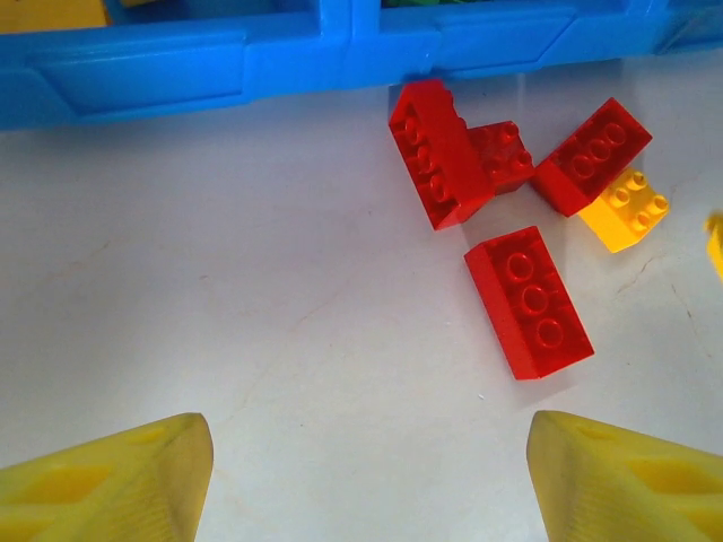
To line up with the small yellow brick at [628, 209], the gripper should sidestep right.
Direction to move the gripper sideways, away from the red lego at [536, 322]: left.
Toward the red lego at [536, 322], the small yellow brick at [628, 209] must move in the image in this vertical direction: down.
